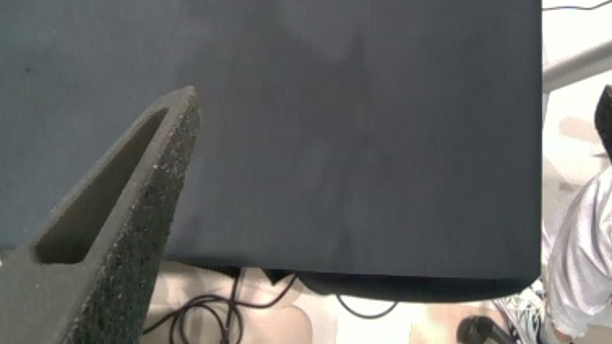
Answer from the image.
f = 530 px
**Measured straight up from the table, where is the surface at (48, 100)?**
Its height is 0 mm.

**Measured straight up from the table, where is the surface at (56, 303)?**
Its height is 271 mm.

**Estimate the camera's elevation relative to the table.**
The camera is at 353 mm.

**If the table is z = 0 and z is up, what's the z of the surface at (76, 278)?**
It's 268 mm up.

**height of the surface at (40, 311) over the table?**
It's 272 mm up.

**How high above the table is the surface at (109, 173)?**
Its height is 251 mm.

